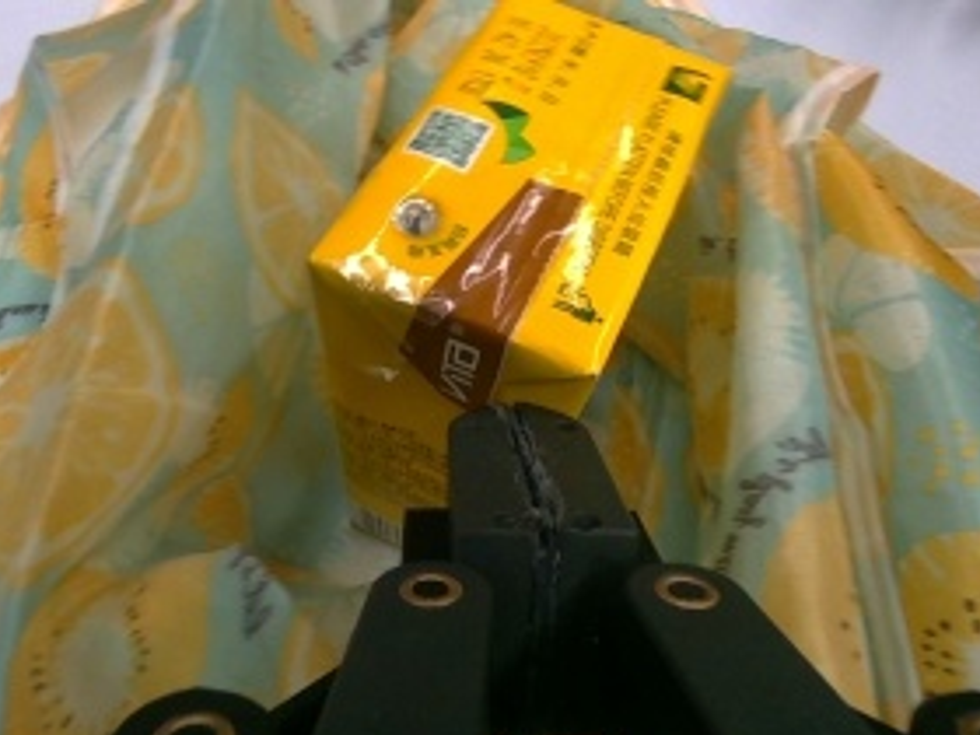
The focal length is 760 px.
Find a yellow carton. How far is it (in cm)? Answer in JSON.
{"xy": [488, 246], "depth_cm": 12.0}
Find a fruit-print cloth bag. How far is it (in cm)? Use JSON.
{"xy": [106, 554], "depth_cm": 12.4}
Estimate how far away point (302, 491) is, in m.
0.19
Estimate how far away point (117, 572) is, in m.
0.13
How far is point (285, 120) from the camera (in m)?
0.17
